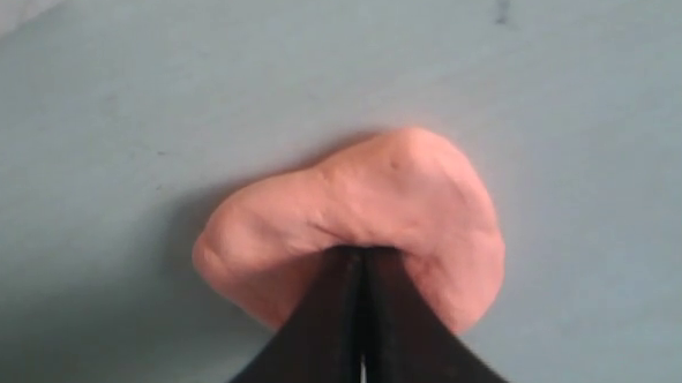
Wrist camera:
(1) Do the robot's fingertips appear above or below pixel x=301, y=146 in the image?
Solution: Below
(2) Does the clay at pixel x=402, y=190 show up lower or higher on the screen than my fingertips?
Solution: Higher
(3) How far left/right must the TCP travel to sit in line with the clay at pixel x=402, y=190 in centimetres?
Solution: Right: 0.7 centimetres
